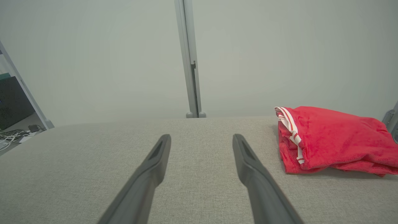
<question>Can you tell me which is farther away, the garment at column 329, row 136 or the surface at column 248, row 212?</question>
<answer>The garment at column 329, row 136.</answer>
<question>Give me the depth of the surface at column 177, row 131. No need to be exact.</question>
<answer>438 mm.</answer>
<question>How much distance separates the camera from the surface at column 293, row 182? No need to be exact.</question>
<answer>262 mm.</answer>
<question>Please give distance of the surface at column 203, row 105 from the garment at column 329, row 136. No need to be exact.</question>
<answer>602 mm.</answer>
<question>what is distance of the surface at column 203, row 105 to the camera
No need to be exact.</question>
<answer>824 mm.</answer>
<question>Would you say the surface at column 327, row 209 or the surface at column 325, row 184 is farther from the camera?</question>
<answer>The surface at column 325, row 184.</answer>
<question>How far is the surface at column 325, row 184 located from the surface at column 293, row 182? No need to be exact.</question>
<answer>52 mm.</answer>
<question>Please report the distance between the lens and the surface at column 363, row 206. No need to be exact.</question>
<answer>213 mm.</answer>
